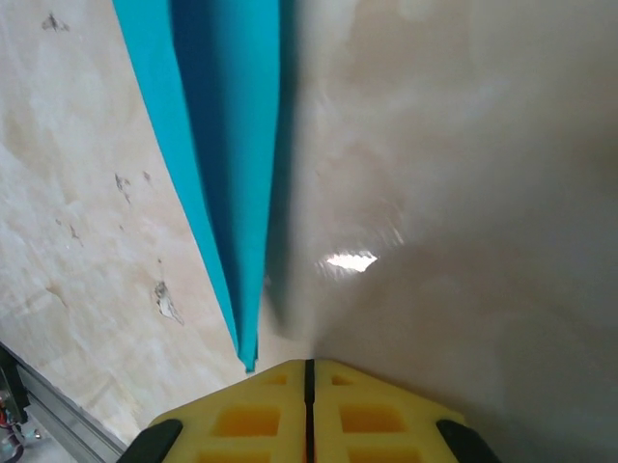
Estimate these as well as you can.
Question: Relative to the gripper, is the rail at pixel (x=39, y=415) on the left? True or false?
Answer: True.

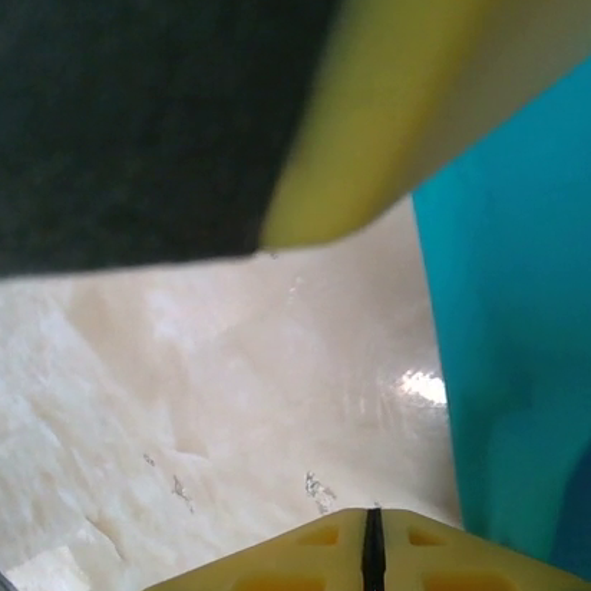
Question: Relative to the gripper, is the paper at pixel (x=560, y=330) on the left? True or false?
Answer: False.

